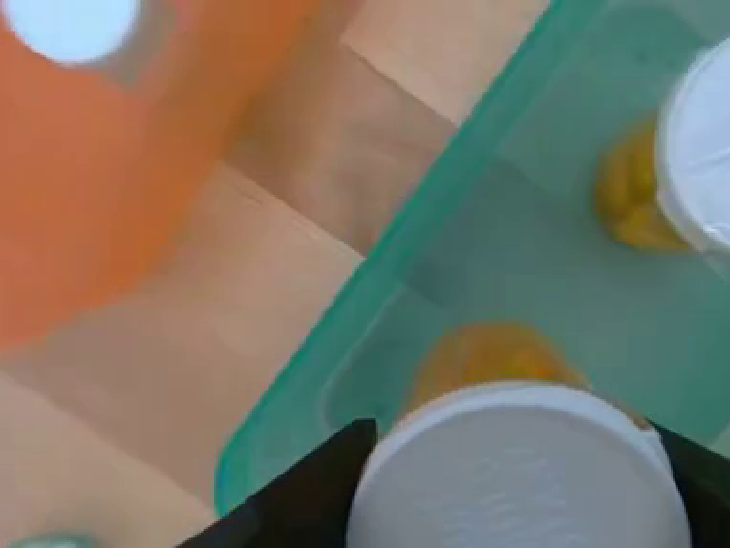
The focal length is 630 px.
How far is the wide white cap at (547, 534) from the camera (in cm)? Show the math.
Actual size ≈ 4.3 cm
Opposite edges: (348, 534), (688, 534)
Size in pixels = 688 - 348 = 340 px
Distance = focal length * actual size / size in pixels = 630 * 4.3 / 340 = 8.0 cm
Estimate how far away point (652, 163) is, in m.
0.137
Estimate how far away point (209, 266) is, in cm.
19.0
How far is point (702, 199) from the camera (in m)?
0.121
